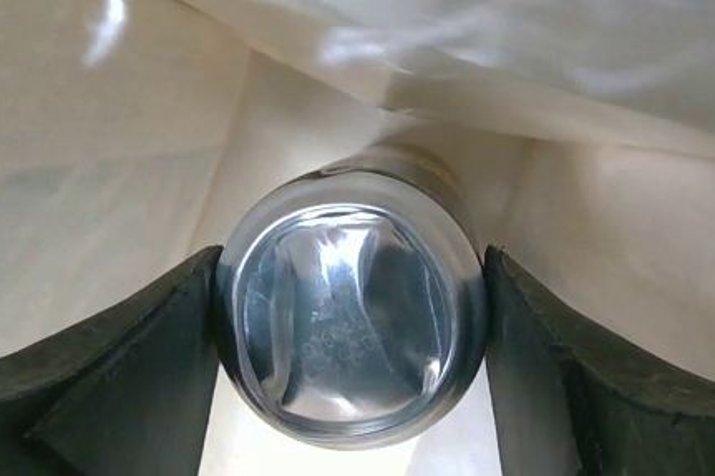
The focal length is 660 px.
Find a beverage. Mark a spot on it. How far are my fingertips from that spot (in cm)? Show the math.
Where the fingertips would meet: pixel (352, 263), depth ≈ 14.9 cm
Beverage: pixel (350, 342), depth ≈ 12.2 cm
Ahead = object depth - fingertip depth = 12.2 - 14.9 = -2.7 cm
Right of the fingertips ≈ 0.1 cm
Down from the fingertips ≈ 1.1 cm
Straight-line distance = √(ahead² + right² + down²) = √((-2.7)² + 0.1² + 1.1²) = 2.9 cm
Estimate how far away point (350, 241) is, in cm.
12.0
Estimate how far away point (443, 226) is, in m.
0.122
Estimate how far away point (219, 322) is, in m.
0.126
